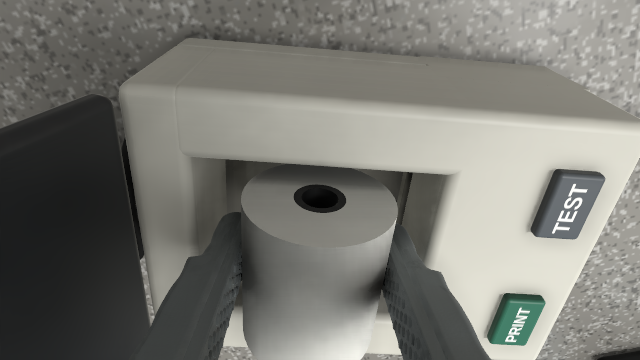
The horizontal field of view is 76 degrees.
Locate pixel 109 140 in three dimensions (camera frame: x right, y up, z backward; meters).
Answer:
(-0.062, 0.012, -0.122)

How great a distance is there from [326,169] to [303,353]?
0.063m

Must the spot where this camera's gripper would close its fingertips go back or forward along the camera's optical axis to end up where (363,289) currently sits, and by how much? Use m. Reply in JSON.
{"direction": "back", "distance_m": 0.041}

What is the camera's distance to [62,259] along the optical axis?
0.113m

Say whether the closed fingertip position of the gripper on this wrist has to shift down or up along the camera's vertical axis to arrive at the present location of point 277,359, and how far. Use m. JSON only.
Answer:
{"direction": "down", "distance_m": 0.037}

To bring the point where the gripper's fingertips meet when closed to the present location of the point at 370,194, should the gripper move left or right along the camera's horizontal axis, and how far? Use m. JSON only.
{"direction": "right", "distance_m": 0.020}

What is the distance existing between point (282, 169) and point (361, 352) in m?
0.071

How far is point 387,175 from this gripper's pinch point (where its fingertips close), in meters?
0.056

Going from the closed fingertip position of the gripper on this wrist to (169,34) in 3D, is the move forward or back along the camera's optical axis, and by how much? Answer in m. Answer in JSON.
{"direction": "forward", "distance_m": 0.023}

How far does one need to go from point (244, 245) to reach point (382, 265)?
1.72 inches

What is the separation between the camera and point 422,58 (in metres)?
0.187

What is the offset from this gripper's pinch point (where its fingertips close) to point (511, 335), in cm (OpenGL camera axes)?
(8.2, -4.1, -0.4)

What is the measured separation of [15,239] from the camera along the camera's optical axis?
0.097 metres

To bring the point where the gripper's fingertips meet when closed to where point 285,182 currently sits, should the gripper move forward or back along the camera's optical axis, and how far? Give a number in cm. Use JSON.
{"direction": "back", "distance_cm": 2.7}

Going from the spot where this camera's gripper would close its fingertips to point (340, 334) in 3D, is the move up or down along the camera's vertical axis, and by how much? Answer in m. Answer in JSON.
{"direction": "down", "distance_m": 0.026}

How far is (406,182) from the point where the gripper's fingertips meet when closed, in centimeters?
5.7

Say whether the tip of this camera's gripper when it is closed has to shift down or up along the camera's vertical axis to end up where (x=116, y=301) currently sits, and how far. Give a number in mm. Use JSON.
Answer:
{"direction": "down", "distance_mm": 18}

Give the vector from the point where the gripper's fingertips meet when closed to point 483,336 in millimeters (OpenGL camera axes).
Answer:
(73, -44, -10)

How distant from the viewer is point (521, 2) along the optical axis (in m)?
0.184

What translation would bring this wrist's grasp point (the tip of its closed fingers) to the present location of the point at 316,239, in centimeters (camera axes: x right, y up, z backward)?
(0.2, 0.6, 5.2)
